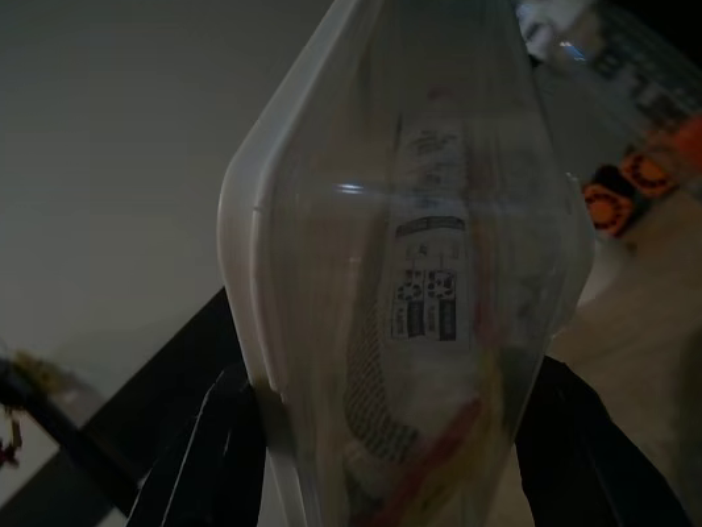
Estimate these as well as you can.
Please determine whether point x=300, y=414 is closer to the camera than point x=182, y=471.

no

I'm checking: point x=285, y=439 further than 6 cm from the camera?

yes

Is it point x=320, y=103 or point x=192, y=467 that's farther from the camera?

point x=320, y=103

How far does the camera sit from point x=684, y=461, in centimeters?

31.3 cm

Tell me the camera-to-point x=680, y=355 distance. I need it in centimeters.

40.2 cm

